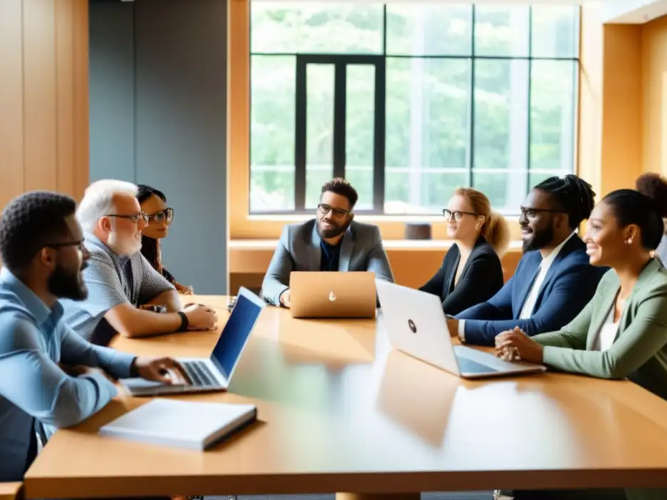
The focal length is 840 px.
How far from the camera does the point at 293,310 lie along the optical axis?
355 cm

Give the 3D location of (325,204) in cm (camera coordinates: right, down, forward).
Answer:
(-4, -24, 436)

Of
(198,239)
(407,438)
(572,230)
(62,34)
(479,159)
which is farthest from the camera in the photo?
(479,159)

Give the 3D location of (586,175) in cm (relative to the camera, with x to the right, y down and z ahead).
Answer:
(267, -78, 885)

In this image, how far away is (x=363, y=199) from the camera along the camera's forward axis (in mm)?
8871

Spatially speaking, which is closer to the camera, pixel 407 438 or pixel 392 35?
pixel 407 438

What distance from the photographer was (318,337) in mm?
3076

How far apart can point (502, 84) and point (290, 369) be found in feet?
23.1

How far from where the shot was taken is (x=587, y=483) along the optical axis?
64.2 inches

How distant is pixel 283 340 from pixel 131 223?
2.29ft

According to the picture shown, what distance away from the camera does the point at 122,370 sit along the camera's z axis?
2.26m

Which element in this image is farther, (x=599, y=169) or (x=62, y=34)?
(x=599, y=169)

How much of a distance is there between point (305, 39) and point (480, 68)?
188 centimetres

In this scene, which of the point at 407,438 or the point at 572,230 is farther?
the point at 572,230

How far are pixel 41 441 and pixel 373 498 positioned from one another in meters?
1.00

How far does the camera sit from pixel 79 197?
6.28 metres

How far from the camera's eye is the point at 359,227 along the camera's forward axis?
4.44m

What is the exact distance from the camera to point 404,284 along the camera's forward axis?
787 centimetres

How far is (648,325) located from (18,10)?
3.92 m

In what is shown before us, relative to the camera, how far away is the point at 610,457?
1687mm

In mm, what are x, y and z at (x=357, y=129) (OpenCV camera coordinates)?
(252, -1271, 8828)

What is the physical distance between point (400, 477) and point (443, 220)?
282 inches

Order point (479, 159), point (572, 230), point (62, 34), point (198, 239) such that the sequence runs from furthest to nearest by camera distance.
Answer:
1. point (479, 159)
2. point (198, 239)
3. point (62, 34)
4. point (572, 230)
